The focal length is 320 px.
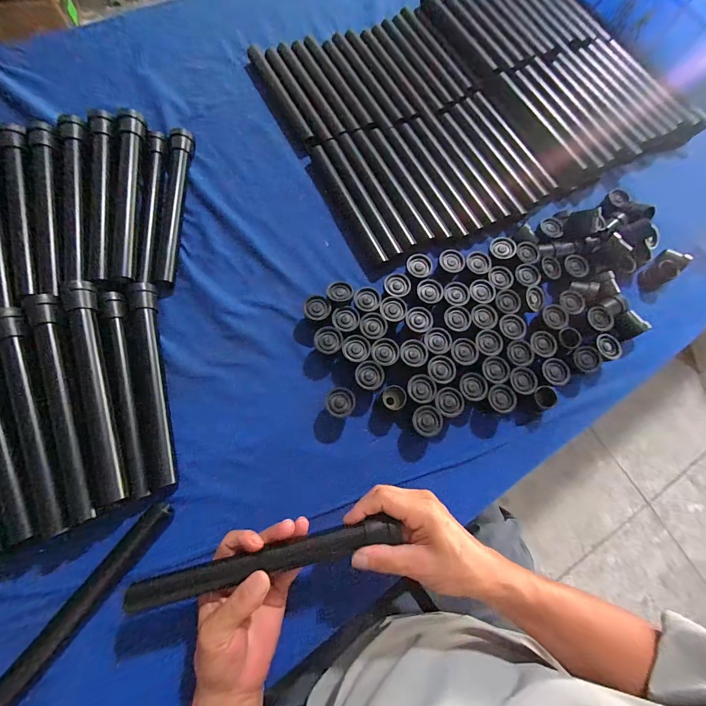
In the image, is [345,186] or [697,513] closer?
[345,186]

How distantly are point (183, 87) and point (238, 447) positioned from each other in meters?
0.583

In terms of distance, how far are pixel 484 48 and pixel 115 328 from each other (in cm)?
72.6

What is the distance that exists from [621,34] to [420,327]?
705 millimetres

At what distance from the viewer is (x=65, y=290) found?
14.27 inches

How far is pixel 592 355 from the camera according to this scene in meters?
0.412

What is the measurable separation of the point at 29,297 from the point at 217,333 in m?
0.198

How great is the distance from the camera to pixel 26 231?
391 millimetres

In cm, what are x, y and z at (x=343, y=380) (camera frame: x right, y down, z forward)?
(-1.2, 3.5, 41.2)

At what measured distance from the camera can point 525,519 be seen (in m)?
1.008

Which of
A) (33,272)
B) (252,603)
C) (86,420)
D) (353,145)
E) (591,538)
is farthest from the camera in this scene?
(591,538)

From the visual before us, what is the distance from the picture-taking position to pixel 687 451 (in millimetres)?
1089

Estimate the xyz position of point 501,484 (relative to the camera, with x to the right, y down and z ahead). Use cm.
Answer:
(18.3, 16.2, 39.7)

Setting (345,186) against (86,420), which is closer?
(86,420)

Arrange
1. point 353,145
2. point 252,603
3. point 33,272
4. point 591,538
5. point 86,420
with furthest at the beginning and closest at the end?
point 591,538
point 353,145
point 33,272
point 86,420
point 252,603

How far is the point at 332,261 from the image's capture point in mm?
464

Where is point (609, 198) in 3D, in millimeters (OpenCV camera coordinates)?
(392, -236, 492)

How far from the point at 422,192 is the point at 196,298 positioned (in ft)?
1.188

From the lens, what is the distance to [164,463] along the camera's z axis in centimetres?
35.4

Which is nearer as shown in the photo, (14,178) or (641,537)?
(14,178)

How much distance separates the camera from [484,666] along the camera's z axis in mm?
313

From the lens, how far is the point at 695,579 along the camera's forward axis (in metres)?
1.013

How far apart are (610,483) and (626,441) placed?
14.9 centimetres
